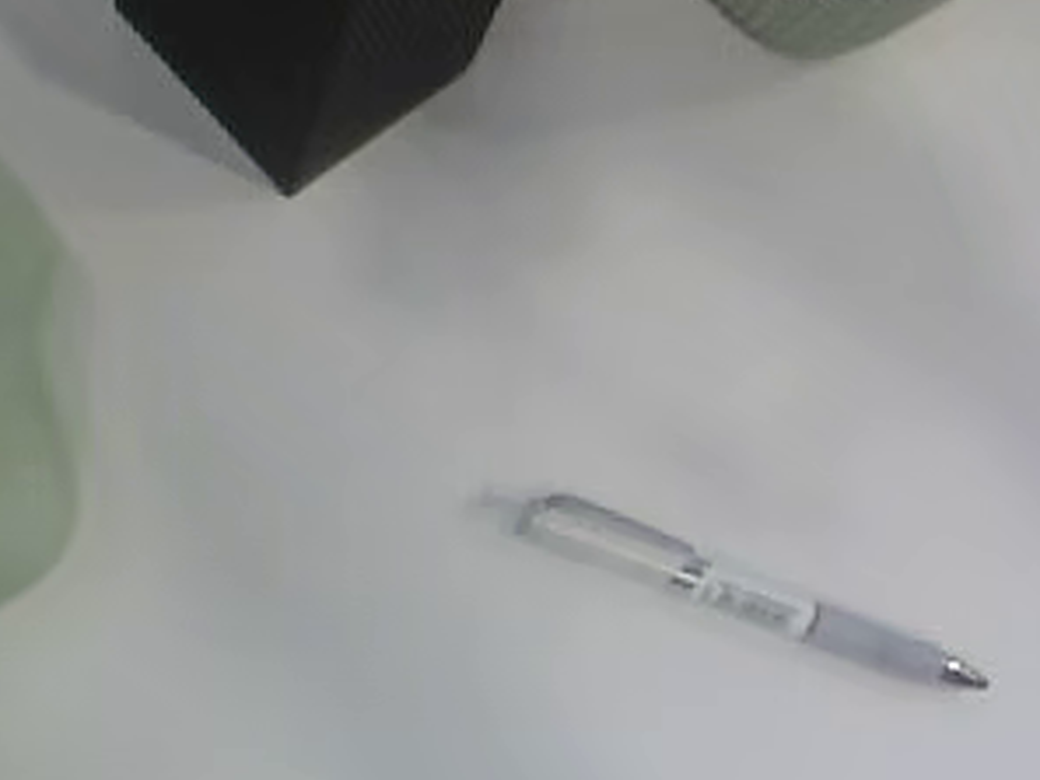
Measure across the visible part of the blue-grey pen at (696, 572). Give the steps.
Physical size ≈ 13.9 cm
Edge pixels: (524, 508), (990, 682)
Apparent size = √((990 - 524)² + (682 - 508)²) = 497 px
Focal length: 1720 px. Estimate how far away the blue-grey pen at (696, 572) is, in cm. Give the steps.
Distance from the camera = focal length × physical size / apparent size = 1720 × 13.9 / 497 = 48.1 cm
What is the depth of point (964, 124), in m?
0.532
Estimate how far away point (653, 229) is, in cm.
49.3
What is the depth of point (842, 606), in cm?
47.5
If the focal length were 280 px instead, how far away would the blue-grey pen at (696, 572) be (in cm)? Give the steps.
Distance from the camera = focal length × physical size / apparent size = 280 × 13.9 / 497 = 7.8 cm
